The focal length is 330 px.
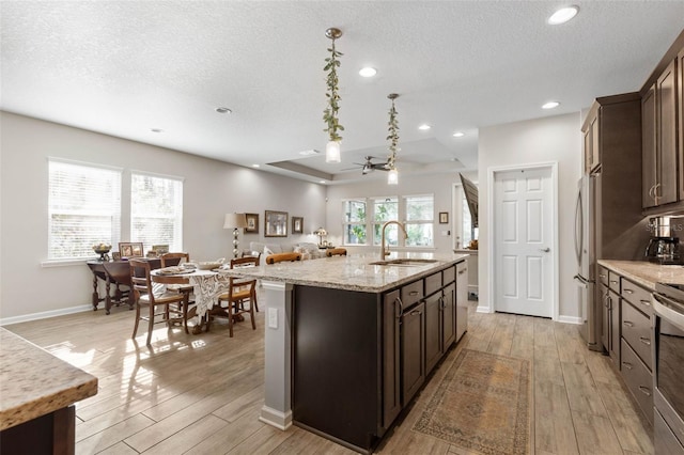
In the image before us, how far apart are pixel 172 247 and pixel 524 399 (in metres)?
5.82

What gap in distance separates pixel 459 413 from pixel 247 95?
356 cm

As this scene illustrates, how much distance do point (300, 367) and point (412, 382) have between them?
0.74 meters

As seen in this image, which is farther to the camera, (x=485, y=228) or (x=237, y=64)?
(x=485, y=228)

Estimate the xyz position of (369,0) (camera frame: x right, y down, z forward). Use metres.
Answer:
(0.18, -1.49, 2.13)

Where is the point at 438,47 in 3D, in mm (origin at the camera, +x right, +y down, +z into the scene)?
(790, -1471, 2656)

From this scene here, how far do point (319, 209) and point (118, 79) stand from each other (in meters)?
7.09

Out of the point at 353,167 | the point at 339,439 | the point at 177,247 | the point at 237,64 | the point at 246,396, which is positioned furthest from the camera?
the point at 353,167

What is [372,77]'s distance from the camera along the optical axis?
316 cm

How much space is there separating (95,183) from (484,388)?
572cm

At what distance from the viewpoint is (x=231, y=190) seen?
23.3ft

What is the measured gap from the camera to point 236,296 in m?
3.72

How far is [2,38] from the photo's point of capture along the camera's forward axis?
2.54m

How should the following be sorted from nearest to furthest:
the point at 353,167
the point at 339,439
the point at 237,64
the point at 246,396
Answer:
the point at 339,439
the point at 246,396
the point at 237,64
the point at 353,167

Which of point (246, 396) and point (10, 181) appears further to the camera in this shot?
point (10, 181)

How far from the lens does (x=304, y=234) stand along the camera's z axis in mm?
9445

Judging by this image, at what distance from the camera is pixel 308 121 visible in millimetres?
4441

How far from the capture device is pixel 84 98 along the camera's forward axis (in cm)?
367

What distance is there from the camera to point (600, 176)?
3.02 m

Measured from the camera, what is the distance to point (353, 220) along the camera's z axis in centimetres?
1000

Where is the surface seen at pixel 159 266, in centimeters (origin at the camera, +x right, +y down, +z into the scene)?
(-280, 60, 499)

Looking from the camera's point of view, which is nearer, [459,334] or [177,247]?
[459,334]

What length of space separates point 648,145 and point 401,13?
2.33 m
